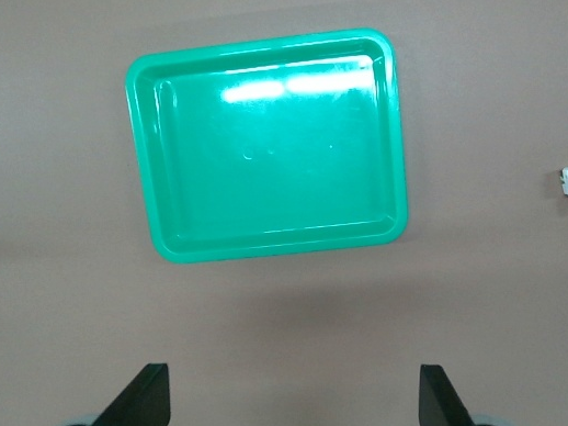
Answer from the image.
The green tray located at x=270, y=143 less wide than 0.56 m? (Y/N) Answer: Y
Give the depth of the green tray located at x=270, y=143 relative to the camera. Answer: 0.557 m
